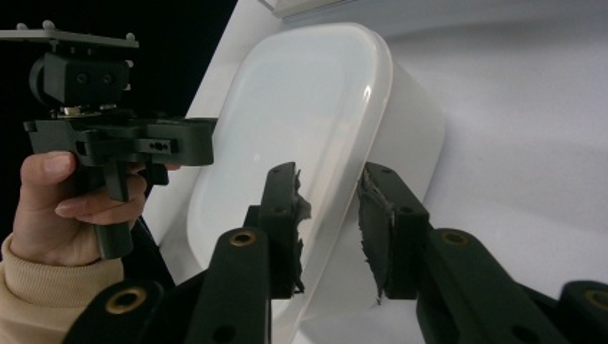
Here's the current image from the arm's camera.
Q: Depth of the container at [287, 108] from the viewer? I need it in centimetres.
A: 14.8
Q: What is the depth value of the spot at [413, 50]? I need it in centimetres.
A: 18.6
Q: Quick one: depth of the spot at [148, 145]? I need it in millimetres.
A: 182
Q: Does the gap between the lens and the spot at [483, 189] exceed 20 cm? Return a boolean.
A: false
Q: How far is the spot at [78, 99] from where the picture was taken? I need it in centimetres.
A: 21.6
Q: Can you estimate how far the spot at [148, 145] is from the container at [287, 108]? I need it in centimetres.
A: 9.1
